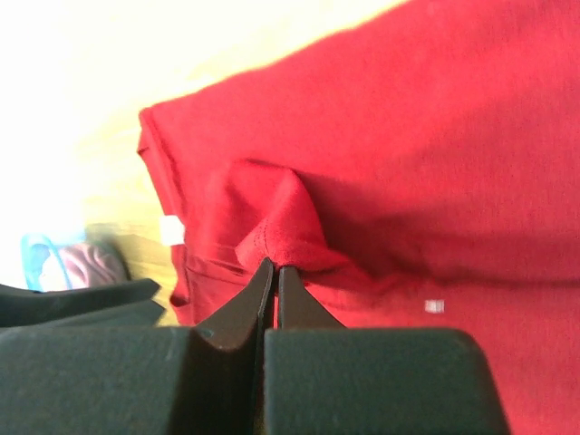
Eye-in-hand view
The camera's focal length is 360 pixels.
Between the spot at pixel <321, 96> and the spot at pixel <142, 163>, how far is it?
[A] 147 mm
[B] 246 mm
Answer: B
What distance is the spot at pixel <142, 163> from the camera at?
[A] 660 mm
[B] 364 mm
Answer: B
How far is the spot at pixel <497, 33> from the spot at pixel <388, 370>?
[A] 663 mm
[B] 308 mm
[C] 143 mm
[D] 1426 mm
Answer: C
